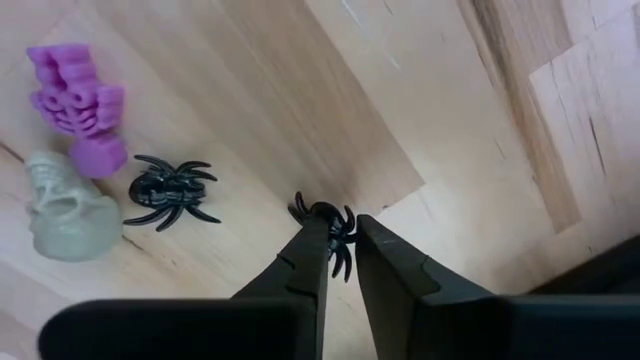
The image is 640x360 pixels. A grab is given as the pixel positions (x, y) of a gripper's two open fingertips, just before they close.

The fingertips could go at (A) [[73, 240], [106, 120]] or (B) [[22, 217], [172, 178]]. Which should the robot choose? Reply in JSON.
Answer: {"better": "B", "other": "finger_hits_object"}

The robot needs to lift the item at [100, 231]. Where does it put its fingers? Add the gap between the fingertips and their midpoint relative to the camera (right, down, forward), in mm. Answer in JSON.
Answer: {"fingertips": [[10, 193], [163, 145]], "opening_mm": 49, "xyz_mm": [-68, -2, 94]}

